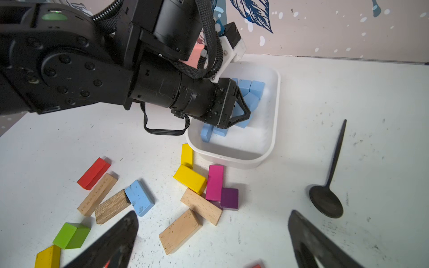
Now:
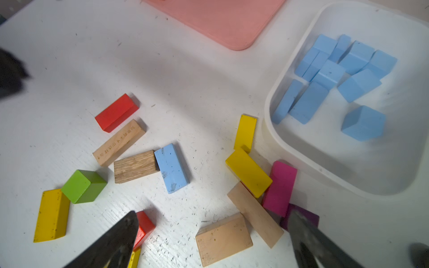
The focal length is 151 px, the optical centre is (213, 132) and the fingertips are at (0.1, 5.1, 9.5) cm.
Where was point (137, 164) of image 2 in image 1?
[112, 203]
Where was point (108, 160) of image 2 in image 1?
[90, 209]
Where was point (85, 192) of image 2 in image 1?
[73, 236]
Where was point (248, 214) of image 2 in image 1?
[196, 207]
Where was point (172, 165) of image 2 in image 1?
[139, 194]
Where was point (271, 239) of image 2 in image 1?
[214, 219]
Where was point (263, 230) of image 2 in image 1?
[208, 215]
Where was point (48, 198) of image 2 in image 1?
[41, 257]
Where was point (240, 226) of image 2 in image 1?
[188, 215]
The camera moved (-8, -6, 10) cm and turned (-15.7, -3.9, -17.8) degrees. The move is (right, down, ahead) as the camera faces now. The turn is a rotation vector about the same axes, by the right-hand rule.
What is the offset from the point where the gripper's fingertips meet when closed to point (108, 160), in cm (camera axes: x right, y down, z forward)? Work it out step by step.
In image 1: (90, 209)
Lens distortion: small, but non-square pixels can throw off triangulation
Depth: about 22.4 cm
Right of the camera: about -15.6 cm
Down from the camera: about 3.9 cm
Offset = (right, down, depth) - fingertips = (-15.6, 3.9, 22.4) - (0.1, 5.1, 9.5) = (-15.7, -1.2, 12.9) cm
Between the fingers? no
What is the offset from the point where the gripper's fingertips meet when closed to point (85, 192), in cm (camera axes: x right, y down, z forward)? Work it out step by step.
In image 1: (73, 236)
Lens distortion: small, but non-square pixels can throw off triangulation
Depth: about 19.6 cm
Right of the camera: about -16.6 cm
Down from the camera: about 7.3 cm
Offset = (right, down, depth) - fingertips = (-16.6, 7.3, 19.6) - (0.1, 5.1, 9.5) = (-16.7, 2.2, 10.1) cm
Between the fingers? no
